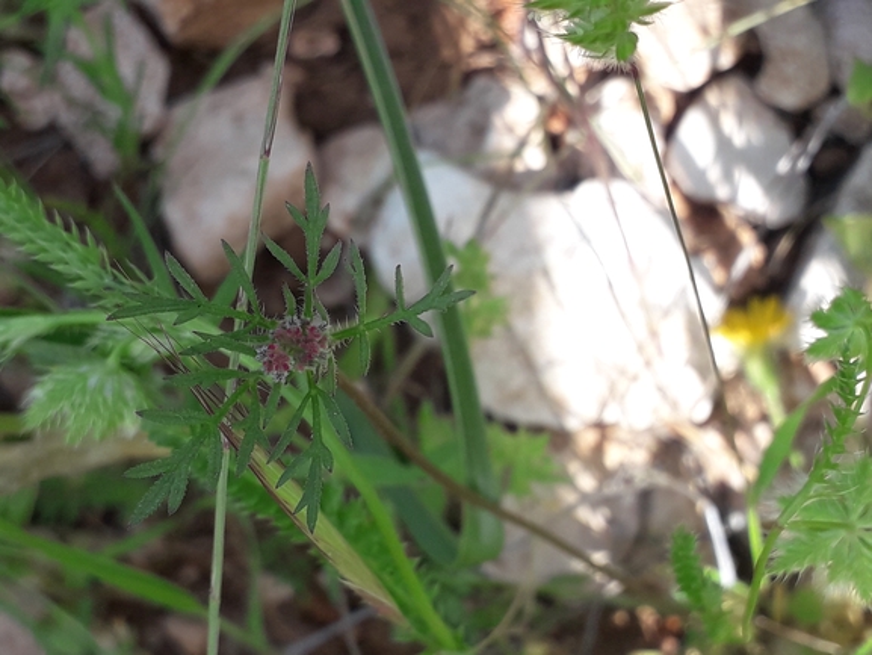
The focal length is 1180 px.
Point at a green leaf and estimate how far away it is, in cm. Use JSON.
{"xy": [783, 443], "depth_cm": 22.4}
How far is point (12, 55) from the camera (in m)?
0.32
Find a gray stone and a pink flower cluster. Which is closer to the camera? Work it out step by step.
Gray stone: at (568, 300), depth ≈ 32.1 cm
Pink flower cluster: at (295, 348), depth ≈ 16.9 cm
Depths: 16.9 < 32.1
Closer to the camera: pink flower cluster
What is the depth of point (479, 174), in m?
0.34
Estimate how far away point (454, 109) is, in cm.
34.3
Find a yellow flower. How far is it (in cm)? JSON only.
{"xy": [756, 322], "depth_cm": 29.8}
